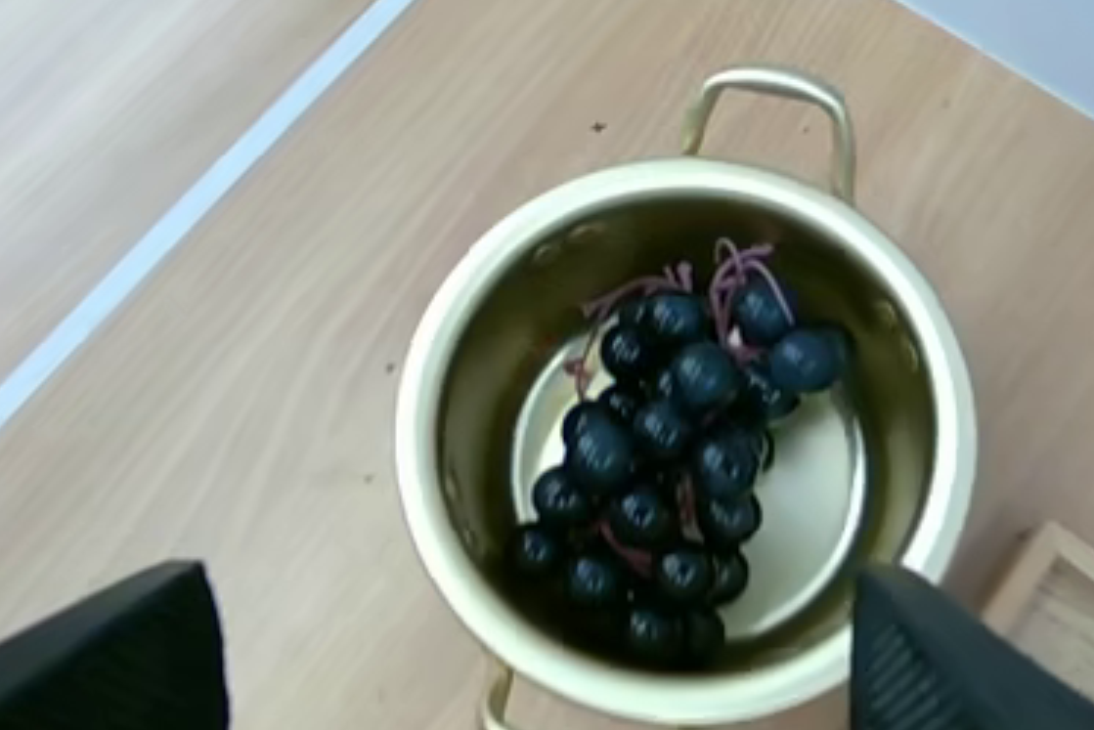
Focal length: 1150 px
[INFO] viewer distance to the gold pot at <869, 479>: 378 mm
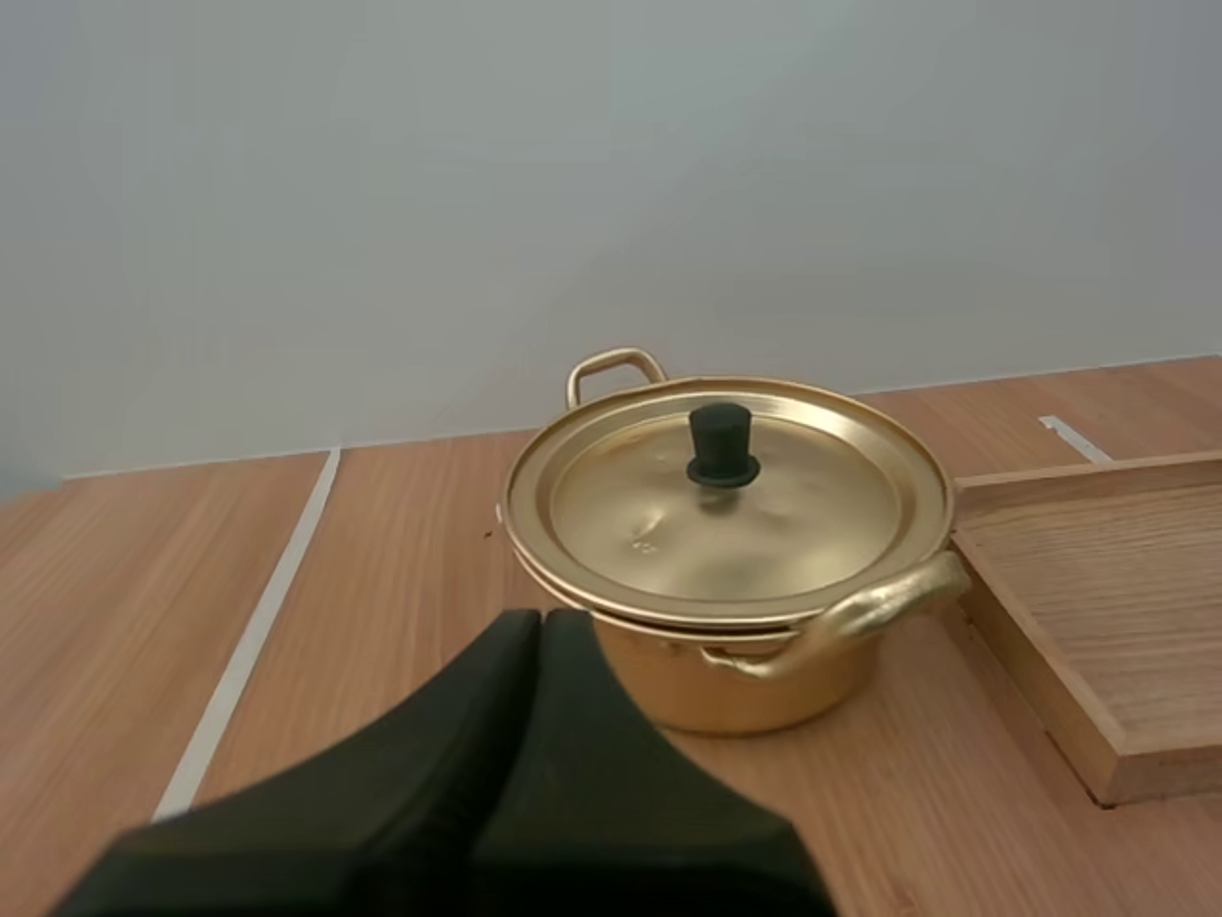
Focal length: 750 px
[INFO] viewer distance to the gold pot at <739, 526>: 261 mm
